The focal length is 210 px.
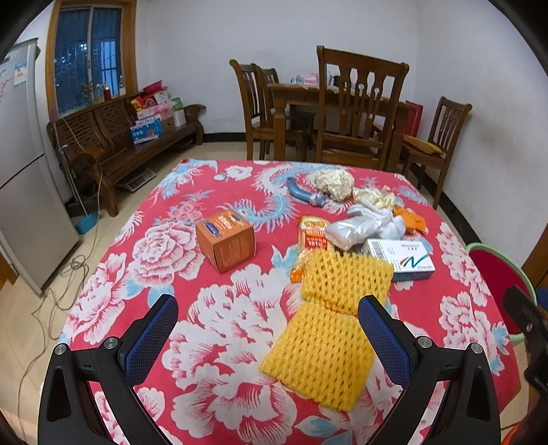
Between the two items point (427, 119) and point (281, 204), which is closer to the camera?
point (281, 204)

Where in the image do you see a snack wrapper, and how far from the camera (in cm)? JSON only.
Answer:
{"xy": [311, 237], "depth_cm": 24.2}

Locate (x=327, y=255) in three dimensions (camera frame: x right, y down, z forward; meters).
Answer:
(0.053, 0.032, 0.206)

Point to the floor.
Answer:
(64, 278)

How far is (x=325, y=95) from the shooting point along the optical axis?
0.839 m

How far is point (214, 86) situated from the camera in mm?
2116

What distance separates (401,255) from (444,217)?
1.627 metres

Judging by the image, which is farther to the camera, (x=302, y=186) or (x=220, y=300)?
(x=302, y=186)

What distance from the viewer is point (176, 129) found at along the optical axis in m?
2.048

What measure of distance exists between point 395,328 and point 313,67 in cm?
251.8

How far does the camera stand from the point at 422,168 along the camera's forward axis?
65.54 inches

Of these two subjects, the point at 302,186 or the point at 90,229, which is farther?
the point at 90,229

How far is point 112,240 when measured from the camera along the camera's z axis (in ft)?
3.582

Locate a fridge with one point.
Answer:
[18,164]

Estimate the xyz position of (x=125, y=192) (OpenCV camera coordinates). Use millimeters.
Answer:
(-1306, -283, 1548)

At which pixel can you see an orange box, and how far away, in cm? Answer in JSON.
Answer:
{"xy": [226, 240], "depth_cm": 20.5}

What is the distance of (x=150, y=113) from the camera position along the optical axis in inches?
70.60

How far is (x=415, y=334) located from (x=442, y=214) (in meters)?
1.715

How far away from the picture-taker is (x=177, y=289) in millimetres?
202

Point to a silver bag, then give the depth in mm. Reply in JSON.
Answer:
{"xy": [347, 230], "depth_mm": 215}

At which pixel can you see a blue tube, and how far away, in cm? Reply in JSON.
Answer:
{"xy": [304, 195], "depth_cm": 34.2}

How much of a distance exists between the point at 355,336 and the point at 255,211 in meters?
0.226

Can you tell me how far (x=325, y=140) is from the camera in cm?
101.1
